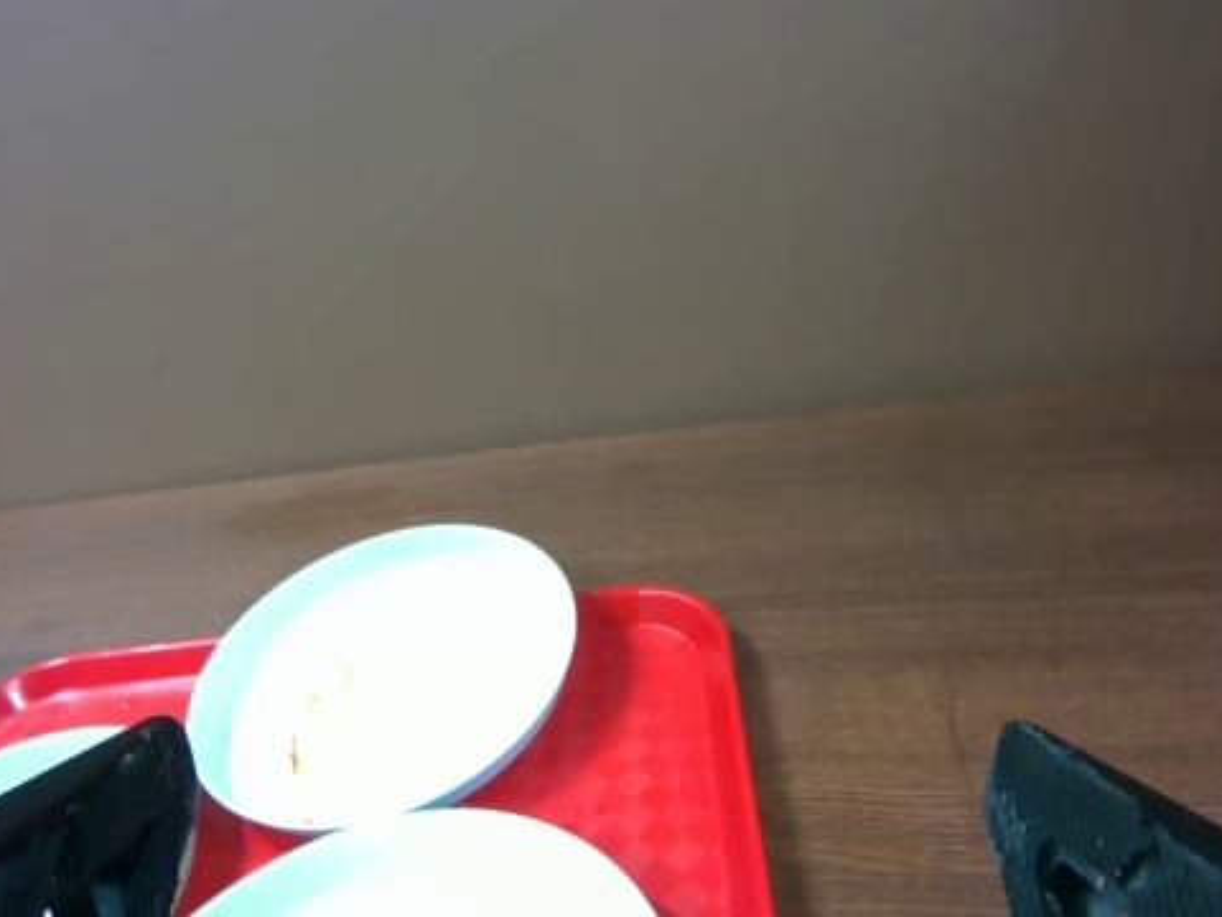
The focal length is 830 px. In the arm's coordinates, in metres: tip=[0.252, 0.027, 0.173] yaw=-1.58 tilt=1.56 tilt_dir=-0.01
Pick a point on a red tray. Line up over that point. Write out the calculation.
Red tray: pixel (663, 727)
Going straight down, the gripper lands: below the picture
Offset right in the picture: about -0.003 m
Offset up in the picture: about 0.197 m
Picture right, in the arm's axes = (cos(yaw), sin(yaw)) = (cos(-1.58), sin(-1.58)) = (-0.009, -1.000)
Picture up, in the arm's axes = (-sin(yaw), cos(yaw)) = (1.000, -0.009)
Move = offset right * picture right + offset up * picture up = -0.003 * (-0.009, -1.000) + 0.197 * (1.000, -0.009) = (0.197, 0.001) m
Target = tip + move = (0.252, 0.027) + (0.197, 0.001) = (0.449, 0.028) m
Distance to move = sqrt(0.197^2 + 0.001^2) = 0.197 m
Lined up before moving (within 0.02 m)? 0.197 >= 0.02, so no
